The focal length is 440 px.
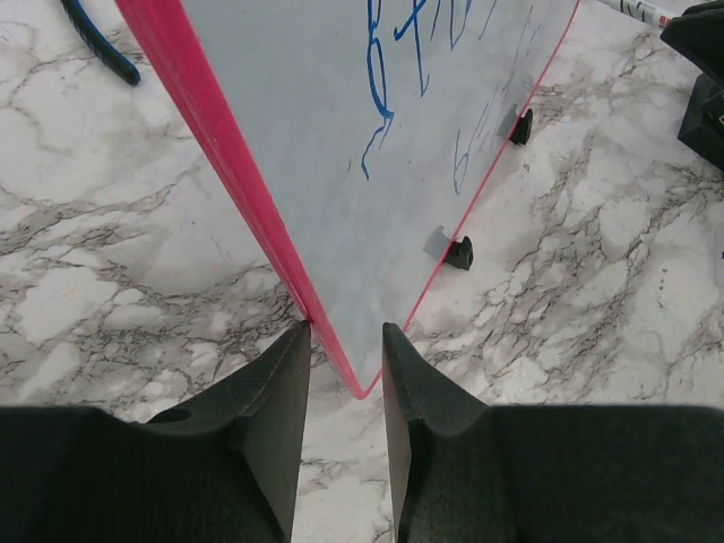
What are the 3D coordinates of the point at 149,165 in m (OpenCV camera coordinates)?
(-0.155, -0.080, 0.316)

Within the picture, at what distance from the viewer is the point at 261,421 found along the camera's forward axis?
74 mm

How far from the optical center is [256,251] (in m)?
0.322

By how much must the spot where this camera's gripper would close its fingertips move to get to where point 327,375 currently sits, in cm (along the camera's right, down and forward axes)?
(-2.0, 5.1, 16.6)

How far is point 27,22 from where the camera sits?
0.318m

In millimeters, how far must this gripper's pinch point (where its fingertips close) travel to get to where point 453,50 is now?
108

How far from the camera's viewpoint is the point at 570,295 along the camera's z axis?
1.256 feet

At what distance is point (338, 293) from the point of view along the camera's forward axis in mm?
163

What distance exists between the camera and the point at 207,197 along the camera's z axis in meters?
0.322

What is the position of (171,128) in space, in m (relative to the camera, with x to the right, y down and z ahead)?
(-0.144, -0.110, 0.327)

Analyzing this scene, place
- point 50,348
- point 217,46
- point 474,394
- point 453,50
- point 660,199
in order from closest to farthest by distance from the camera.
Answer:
point 217,46 → point 453,50 → point 50,348 → point 474,394 → point 660,199

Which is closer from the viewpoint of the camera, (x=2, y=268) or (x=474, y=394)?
(x=2, y=268)

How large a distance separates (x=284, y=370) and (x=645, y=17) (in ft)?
1.049

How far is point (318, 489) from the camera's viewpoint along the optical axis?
0.966 feet

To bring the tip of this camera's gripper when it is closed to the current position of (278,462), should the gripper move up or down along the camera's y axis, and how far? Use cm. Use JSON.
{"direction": "down", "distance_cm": 1.7}

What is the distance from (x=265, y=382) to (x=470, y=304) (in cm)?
28.3

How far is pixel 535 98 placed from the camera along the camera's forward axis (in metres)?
0.427

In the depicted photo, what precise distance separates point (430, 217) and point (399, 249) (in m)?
0.040

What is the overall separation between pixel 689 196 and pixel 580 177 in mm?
132

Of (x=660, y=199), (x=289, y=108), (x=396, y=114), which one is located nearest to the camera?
(x=289, y=108)

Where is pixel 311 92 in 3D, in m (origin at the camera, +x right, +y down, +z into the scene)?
(-0.011, -0.039, 0.093)

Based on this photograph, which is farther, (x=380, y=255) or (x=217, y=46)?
(x=380, y=255)

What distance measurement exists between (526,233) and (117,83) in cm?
34.7

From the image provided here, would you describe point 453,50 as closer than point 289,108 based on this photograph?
No

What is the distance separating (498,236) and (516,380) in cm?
12.0

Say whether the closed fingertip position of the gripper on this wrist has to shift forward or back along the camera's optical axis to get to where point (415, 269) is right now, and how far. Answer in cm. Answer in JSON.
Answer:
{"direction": "forward", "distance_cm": 12.2}

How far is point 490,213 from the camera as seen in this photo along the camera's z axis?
382 millimetres
